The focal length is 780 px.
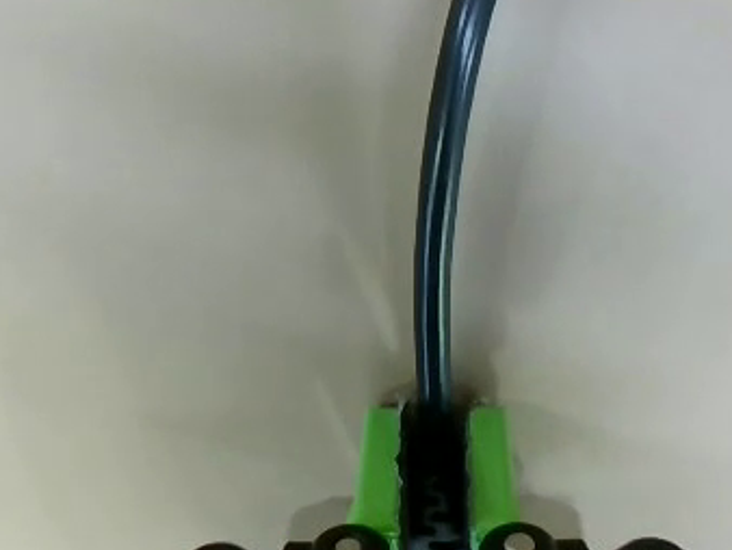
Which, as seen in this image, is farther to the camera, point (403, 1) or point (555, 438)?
point (555, 438)

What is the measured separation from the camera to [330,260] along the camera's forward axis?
0.145 m

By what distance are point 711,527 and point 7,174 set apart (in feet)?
0.562

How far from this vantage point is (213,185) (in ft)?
0.462

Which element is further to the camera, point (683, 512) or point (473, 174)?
point (683, 512)

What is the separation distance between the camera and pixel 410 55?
13.1cm

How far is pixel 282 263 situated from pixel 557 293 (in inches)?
2.05

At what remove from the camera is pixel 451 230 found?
0.442 feet

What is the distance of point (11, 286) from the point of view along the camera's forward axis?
0.493ft

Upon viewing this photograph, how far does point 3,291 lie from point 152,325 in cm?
3.3

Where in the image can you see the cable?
(449,141)

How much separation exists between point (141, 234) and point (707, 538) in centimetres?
14.3

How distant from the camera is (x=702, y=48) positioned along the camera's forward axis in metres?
0.127

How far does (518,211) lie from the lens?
0.460 feet

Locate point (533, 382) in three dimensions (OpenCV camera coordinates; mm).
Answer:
(33, 21, 153)

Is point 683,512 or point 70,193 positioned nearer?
point 70,193

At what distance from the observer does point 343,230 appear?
0.143 meters

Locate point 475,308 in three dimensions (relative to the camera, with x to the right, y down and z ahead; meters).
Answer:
(0.021, 0.006, 0.147)
